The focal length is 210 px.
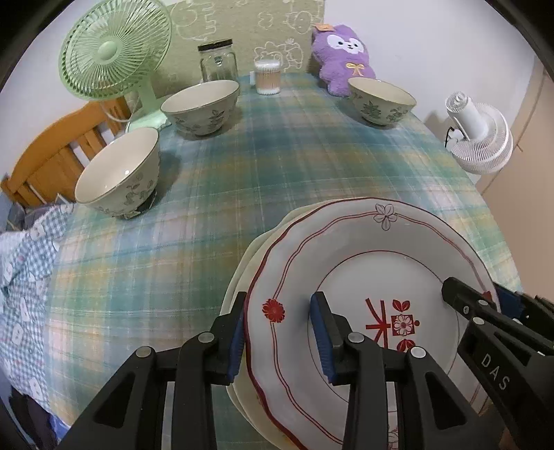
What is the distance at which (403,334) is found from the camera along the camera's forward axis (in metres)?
0.12

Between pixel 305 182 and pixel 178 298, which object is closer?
pixel 178 298

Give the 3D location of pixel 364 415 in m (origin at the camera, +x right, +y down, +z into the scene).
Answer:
(0.024, 0.049, 0.041)

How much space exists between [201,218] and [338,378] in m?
0.20

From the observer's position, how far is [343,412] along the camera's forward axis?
80 mm

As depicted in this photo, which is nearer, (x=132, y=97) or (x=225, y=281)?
(x=225, y=281)

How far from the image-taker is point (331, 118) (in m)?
0.32

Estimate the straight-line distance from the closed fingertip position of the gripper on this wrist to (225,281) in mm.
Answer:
68

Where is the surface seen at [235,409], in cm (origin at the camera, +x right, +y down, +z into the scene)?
(-3.4, 13.0, 12.6)

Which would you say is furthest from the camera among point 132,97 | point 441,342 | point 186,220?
point 132,97

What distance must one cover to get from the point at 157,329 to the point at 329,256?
160 millimetres

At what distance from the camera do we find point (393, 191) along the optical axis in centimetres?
22.8

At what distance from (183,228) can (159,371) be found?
17.0 cm

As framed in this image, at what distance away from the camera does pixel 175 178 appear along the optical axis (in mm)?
250

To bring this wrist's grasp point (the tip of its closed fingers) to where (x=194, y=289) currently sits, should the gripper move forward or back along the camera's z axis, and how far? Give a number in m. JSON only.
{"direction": "forward", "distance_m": 0.046}

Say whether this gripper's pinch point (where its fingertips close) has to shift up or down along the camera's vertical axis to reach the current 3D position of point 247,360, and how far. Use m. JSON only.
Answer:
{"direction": "down", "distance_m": 0.020}

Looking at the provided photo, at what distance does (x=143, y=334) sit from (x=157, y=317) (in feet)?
0.07

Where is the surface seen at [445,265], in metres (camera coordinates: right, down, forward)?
(0.127, 0.018, 0.126)

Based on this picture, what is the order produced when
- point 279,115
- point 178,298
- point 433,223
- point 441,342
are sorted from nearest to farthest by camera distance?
point 441,342 < point 433,223 < point 178,298 < point 279,115

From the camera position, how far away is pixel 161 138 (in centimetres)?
30.9

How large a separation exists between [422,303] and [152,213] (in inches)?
11.18

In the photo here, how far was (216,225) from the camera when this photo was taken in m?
0.21

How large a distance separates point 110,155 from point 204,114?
0.14 meters

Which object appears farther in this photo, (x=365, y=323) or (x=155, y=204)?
(x=155, y=204)

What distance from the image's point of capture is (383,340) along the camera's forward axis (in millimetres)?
115

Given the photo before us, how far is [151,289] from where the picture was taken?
176 mm

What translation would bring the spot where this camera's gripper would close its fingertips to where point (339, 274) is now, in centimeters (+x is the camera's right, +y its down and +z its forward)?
(4.1, -1.3, 0.7)
